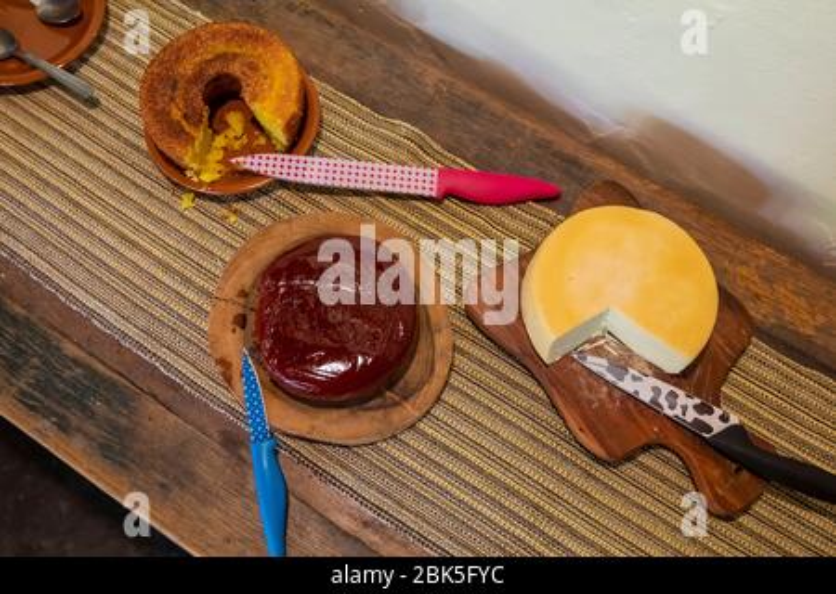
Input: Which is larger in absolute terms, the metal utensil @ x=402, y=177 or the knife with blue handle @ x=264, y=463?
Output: metal utensil
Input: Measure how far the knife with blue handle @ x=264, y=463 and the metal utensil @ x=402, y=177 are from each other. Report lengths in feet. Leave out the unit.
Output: 1
